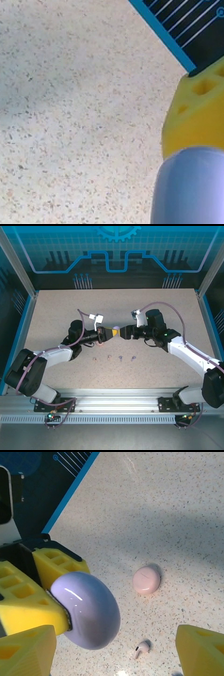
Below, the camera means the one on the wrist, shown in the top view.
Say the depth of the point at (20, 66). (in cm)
Approximately 41.7 cm.

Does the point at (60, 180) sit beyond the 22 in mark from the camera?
No.

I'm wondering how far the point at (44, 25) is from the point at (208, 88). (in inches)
Approximately 13.9 in.

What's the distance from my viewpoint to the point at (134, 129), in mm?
Approximately 474 mm.

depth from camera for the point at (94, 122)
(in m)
Approximately 0.436 m.

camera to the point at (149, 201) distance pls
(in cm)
Approximately 41.6 cm.

